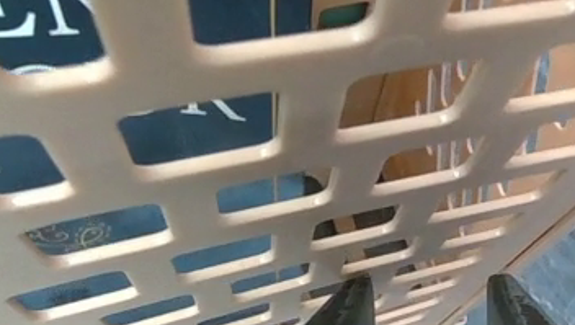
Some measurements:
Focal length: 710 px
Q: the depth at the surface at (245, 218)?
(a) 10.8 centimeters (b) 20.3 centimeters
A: (a) 10.8 centimeters
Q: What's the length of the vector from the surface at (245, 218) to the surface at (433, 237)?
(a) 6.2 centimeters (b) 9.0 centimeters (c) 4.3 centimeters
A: (c) 4.3 centimeters
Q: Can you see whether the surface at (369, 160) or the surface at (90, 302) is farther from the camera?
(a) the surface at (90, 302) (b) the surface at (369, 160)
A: (a) the surface at (90, 302)
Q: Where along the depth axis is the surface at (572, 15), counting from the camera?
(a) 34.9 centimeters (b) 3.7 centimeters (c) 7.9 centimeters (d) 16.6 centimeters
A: (c) 7.9 centimeters
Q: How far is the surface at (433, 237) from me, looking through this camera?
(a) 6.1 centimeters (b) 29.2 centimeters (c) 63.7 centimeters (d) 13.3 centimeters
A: (d) 13.3 centimeters
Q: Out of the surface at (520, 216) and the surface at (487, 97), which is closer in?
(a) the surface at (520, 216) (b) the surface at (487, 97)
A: (b) the surface at (487, 97)
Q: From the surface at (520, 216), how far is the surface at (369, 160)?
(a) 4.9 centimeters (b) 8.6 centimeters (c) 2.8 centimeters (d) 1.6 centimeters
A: (a) 4.9 centimeters
